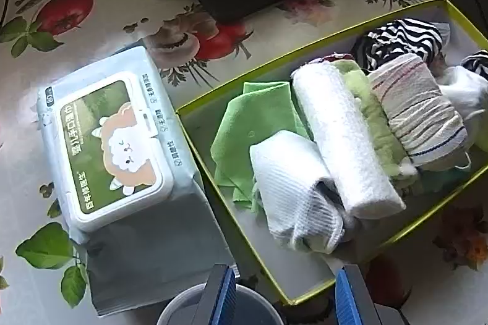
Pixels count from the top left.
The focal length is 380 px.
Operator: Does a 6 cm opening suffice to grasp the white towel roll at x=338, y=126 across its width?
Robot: yep
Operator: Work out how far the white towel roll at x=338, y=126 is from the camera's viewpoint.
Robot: The distance from the camera to the white towel roll at x=338, y=126 is 21.3 cm.
